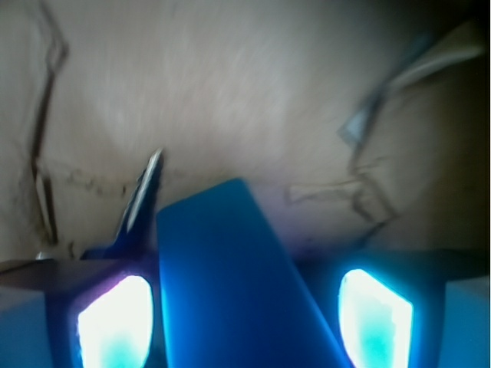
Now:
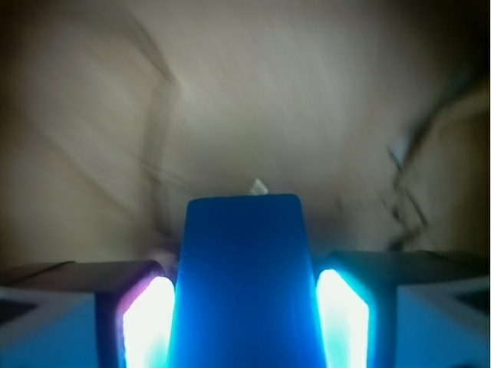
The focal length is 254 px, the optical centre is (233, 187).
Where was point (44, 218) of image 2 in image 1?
out of view
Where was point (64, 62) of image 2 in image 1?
out of view
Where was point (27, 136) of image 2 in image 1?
out of view
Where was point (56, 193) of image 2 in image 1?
out of view
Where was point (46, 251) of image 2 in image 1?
out of view
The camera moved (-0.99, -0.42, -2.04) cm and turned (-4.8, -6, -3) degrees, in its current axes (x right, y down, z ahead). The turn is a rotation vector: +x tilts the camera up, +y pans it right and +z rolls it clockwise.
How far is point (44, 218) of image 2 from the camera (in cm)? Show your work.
Same point in image 1: out of view, so can't triangulate
Estimated depth ≈ 10.7 cm
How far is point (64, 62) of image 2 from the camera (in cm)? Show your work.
Same point in image 1: out of view, so can't triangulate
Estimated depth ≈ 9.4 cm
